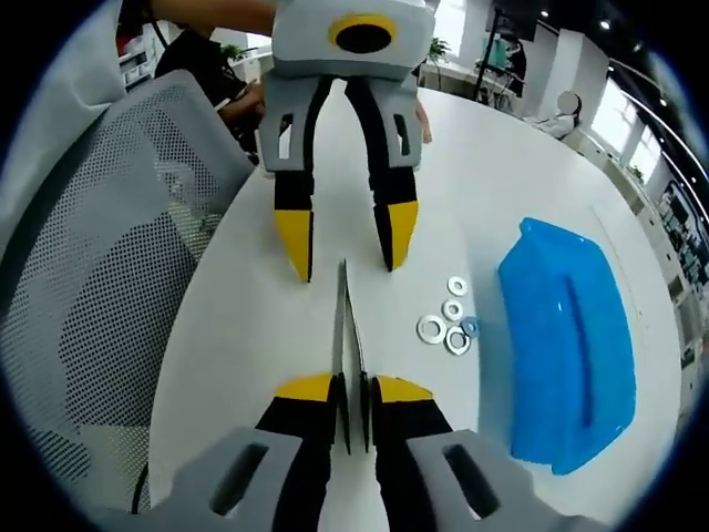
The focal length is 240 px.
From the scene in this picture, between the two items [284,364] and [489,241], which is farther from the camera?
[489,241]

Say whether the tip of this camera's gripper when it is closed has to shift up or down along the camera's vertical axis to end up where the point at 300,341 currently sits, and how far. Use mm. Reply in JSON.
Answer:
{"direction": "up", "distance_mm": 20}

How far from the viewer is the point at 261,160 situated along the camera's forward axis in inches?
4.37

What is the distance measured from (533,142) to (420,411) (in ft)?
2.13

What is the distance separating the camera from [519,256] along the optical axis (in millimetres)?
138

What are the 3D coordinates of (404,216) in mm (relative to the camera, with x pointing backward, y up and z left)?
(-139, 34, -30)

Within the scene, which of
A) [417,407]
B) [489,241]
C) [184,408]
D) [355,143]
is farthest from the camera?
[355,143]

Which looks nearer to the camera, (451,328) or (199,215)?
(451,328)

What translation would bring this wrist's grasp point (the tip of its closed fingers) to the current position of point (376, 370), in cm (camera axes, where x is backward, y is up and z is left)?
(-0.1, 0.4, -0.7)

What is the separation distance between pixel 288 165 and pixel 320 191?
0.313ft

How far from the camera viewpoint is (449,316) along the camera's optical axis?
146 mm

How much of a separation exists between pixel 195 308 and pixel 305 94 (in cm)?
15.5

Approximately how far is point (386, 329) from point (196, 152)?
24.5 cm

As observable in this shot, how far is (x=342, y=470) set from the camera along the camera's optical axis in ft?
0.30

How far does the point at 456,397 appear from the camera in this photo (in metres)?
0.12

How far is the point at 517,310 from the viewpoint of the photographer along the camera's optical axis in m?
0.14

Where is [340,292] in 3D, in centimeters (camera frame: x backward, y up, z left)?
(-15.3, -1.4, 1.0)

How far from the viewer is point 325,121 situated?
0.31 meters

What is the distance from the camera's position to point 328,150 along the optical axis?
0.828 ft

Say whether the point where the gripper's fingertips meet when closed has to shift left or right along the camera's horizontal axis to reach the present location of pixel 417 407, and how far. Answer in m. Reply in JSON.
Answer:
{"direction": "right", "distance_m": 0.018}

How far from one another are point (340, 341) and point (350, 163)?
0.19 m

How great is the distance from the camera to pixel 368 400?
0.11 m

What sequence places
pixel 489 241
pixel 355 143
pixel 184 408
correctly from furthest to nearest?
pixel 355 143
pixel 489 241
pixel 184 408

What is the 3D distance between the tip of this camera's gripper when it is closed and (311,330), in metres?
0.04

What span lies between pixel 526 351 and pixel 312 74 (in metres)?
0.21

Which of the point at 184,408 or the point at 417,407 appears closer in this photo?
the point at 417,407

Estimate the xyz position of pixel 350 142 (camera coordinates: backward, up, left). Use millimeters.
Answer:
(-266, 164, 7)
